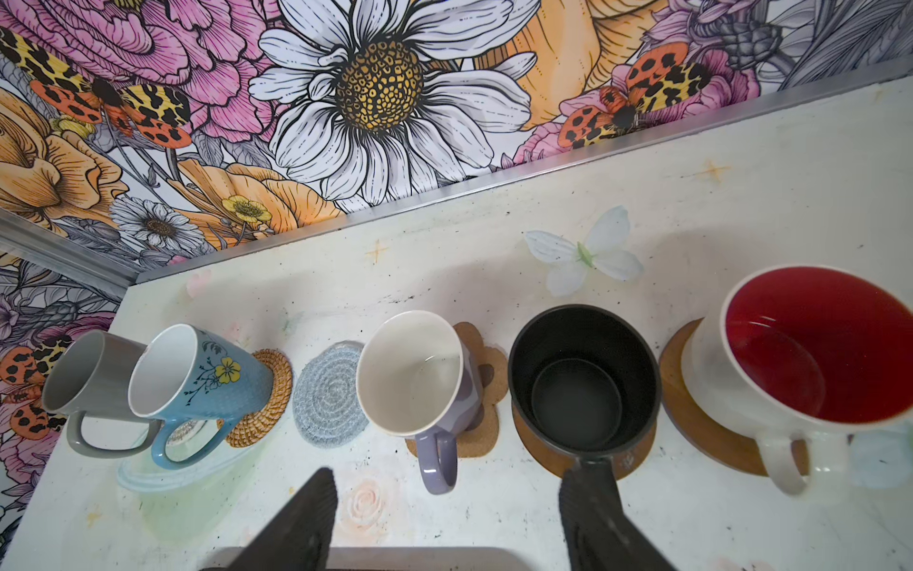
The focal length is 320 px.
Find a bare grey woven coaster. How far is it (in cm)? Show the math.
Pixel: (331, 419)
Edge pixels: (325, 349), (332, 447)
Size in pixels = √((332 − 325)² + (447 − 349)²) = 98 px
Real size ≈ 10.2 cm
Distance = focal length × real size ÷ size in pixels = 320 × 10.2 ÷ 98 = 33.3 cm
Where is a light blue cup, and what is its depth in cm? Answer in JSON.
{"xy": [198, 377], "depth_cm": 29.0}
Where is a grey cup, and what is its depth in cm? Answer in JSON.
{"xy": [96, 399], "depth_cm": 31.8}
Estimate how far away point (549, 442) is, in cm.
17.3
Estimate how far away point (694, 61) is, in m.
0.325
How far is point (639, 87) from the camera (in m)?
0.346
